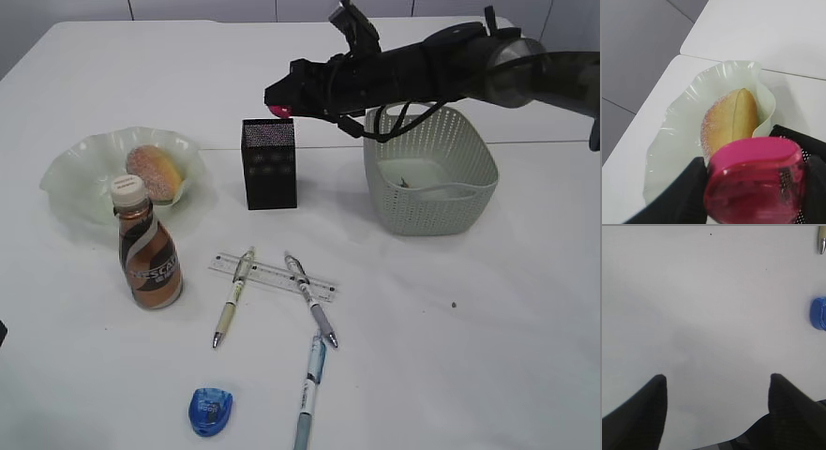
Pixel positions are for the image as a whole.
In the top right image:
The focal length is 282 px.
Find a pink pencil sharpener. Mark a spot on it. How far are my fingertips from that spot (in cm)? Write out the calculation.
Where the fingertips would meet: pixel (754, 164), depth ≈ 12.1 cm
Pink pencil sharpener: pixel (754, 184), depth ≈ 10.4 cm
Ahead = object depth − fingertip depth = 10.4 − 12.1 = -1.7 cm
Right of the fingertips ≈ 0.0 cm
Down from the fingertips ≈ 0.4 cm
Total distance = √(ahead² + right² + down²) = √((-1.7)² + 0.0² + 0.4²) = 1.7 cm
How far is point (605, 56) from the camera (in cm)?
101.7
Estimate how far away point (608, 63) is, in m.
1.03
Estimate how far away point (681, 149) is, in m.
0.42
